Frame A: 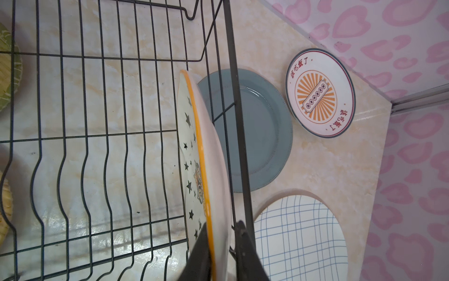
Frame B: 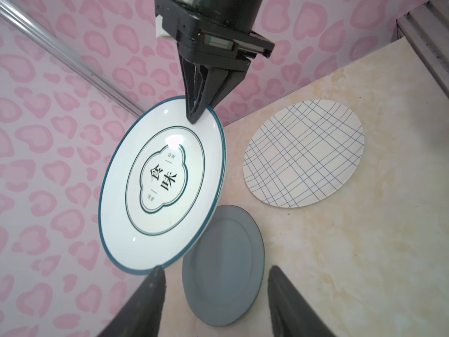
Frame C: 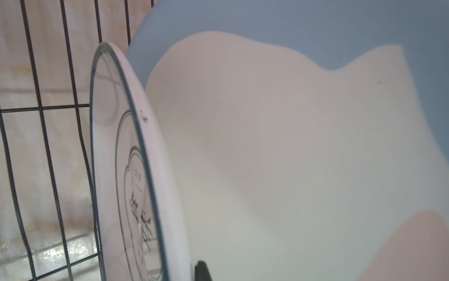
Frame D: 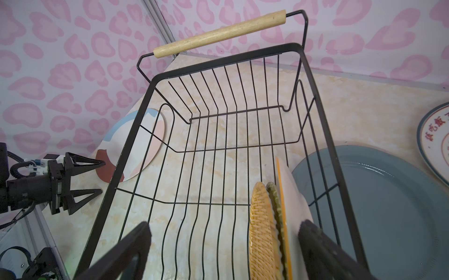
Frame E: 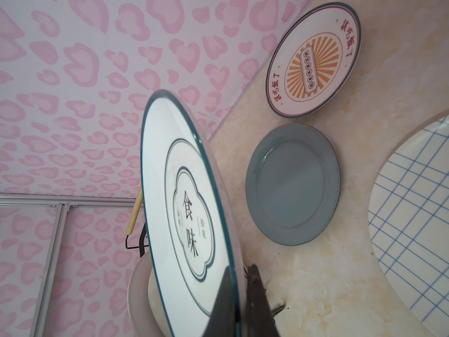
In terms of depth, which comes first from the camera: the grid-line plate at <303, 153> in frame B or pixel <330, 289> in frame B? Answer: pixel <330, 289> in frame B
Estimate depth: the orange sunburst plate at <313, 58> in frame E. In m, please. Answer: 0.366 m
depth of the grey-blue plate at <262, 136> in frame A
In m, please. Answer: 0.328 m
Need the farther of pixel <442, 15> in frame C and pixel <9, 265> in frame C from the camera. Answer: pixel <9, 265> in frame C
